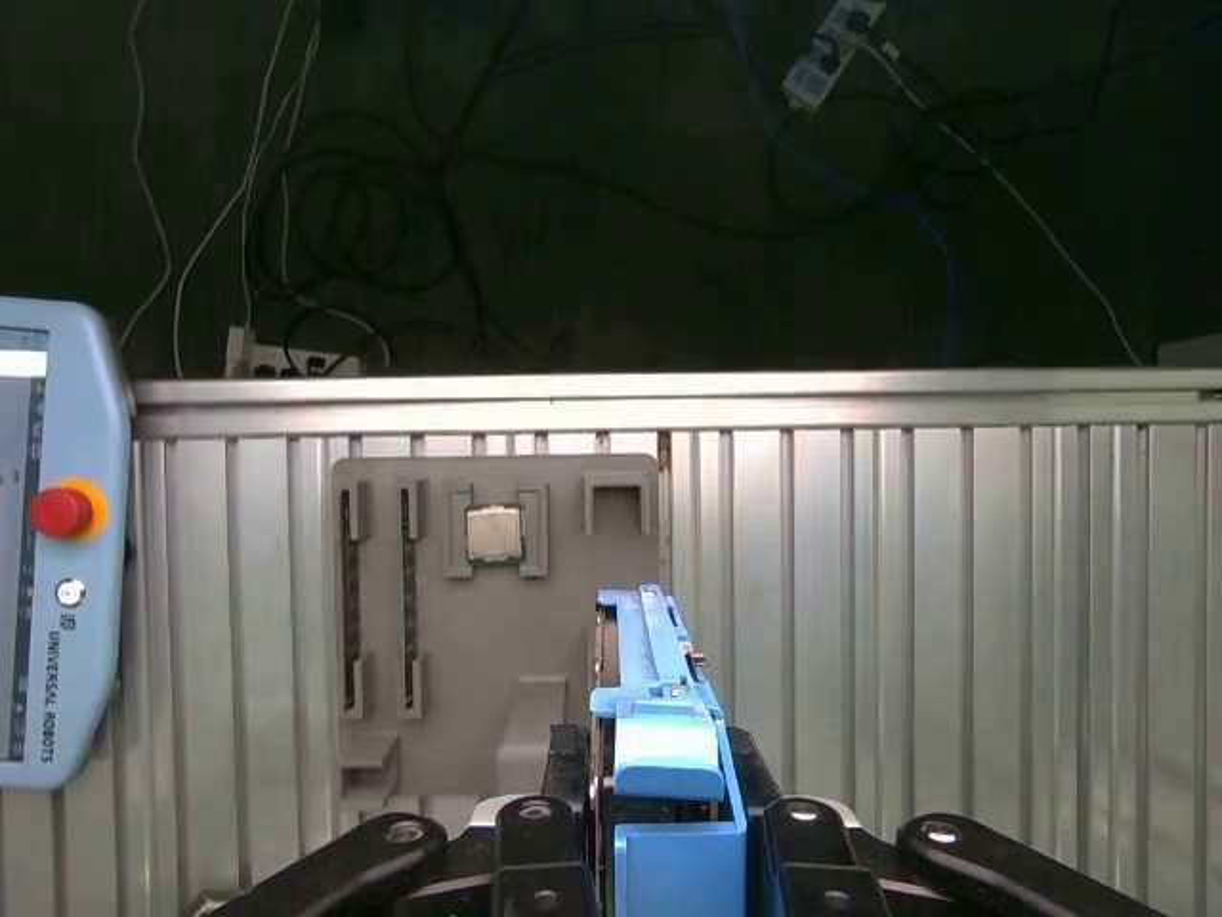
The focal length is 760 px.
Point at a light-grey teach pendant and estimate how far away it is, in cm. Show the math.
Location: (48, 633)
Endpoints: (65, 302), (65, 782)
Span in pixels = 782 - 302 = 480 px
True span: about 29.0 cm
Distance from the camera = focal length * true span / span in pixels = 760 * 29.0 / 480 = 45.9 cm
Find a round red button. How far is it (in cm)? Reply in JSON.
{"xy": [62, 509], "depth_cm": 42.9}
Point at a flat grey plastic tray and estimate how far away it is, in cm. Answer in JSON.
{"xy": [442, 652], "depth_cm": 48.0}
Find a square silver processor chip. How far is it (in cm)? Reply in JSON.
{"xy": [493, 533], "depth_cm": 46.9}
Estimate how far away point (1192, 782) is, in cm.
50.6
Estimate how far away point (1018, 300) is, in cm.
134.8
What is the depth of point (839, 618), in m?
0.497
